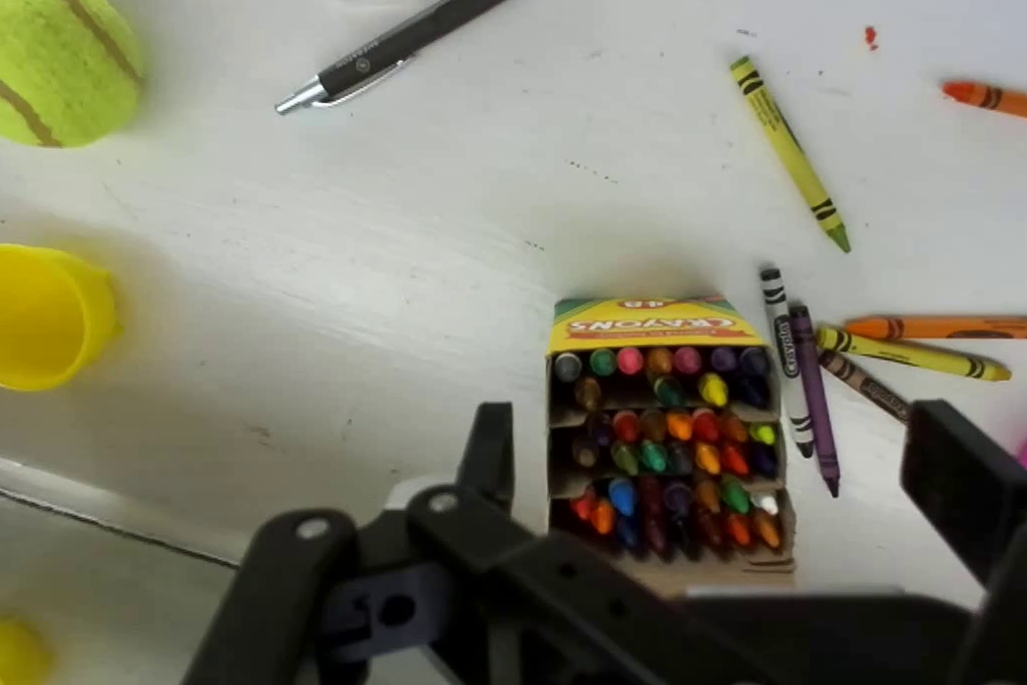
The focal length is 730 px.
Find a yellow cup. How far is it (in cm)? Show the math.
Location: (26, 299)
Edge pixels: (29, 247), (29, 390)
Apparent size = 390 - 247 = 143 px
Physical size ~ 6.0 cm
Depth = focal length * physical size / apparent size = 730 * 6.0 / 143 = 30.6 cm
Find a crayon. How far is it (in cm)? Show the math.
Location: (763, 104)
Edge pixels: (737, 60), (847, 252)
Apparent size = sqrt((847 - 737)**2 + (252 - 60)**2) = 221 px
Physical size ~ 8.9 cm
Depth = focal length * physical size / apparent size = 730 * 8.9 / 221 = 29.4 cm
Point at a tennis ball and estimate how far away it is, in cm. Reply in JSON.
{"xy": [35, 47], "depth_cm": 24.5}
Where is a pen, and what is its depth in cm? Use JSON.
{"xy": [381, 57], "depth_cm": 28.8}
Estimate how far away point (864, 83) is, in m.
0.29
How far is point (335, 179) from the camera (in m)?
0.30
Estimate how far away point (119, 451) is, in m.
0.34
